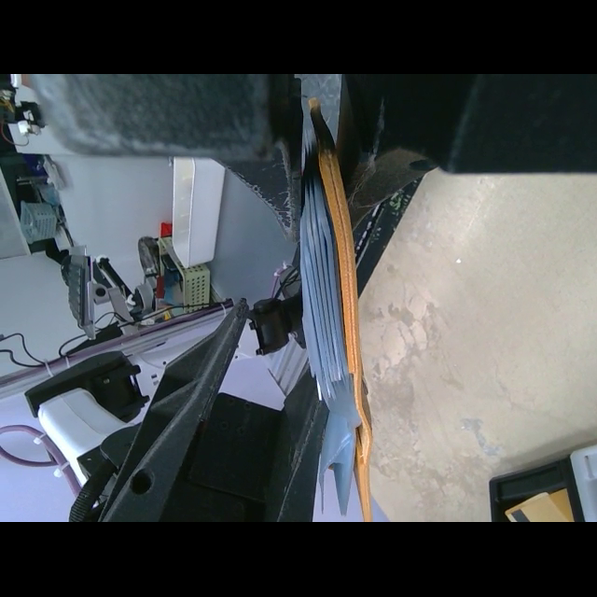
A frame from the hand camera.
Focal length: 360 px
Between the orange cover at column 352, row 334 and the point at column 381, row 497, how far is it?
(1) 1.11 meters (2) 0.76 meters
2
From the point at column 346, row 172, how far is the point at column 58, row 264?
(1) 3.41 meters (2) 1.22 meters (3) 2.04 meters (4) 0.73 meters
1
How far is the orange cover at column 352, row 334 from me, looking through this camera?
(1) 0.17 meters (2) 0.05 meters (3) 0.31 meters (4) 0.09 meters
4
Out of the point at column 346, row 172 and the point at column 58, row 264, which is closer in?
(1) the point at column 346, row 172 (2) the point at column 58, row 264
1
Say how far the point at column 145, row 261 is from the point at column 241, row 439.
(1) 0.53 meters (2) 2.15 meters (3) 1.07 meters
2
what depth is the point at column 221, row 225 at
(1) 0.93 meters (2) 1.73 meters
1
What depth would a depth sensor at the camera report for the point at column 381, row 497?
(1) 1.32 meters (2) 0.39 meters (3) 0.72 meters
3
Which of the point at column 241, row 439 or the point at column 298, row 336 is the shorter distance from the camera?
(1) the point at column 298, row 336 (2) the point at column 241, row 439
2
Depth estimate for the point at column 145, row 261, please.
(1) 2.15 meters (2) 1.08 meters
1
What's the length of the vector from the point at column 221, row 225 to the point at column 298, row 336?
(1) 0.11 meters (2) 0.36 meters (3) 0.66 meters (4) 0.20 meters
2
